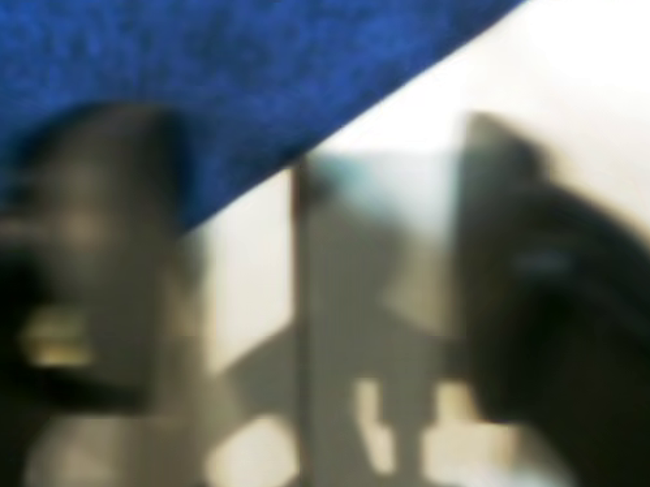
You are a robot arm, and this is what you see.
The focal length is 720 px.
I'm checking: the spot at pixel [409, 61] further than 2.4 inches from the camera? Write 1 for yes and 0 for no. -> 1
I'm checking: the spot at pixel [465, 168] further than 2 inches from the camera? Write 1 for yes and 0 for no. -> 1
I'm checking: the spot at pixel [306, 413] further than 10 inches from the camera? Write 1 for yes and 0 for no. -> 0
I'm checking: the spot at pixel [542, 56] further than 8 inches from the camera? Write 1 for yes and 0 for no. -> 0
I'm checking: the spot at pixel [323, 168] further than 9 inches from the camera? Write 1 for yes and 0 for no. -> 0
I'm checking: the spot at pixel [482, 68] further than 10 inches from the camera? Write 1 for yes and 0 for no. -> 0
